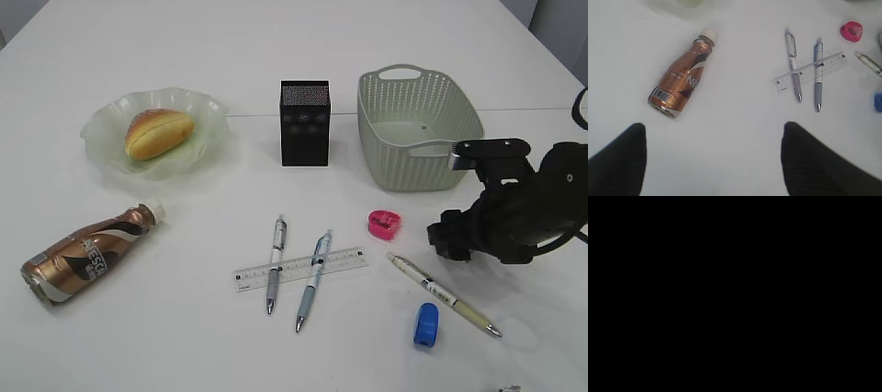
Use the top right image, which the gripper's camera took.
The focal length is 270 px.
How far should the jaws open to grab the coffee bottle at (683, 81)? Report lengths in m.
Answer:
Approximately 0.053m
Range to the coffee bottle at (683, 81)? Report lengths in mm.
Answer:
Approximately 420mm
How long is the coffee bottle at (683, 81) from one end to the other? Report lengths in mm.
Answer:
Approximately 160mm
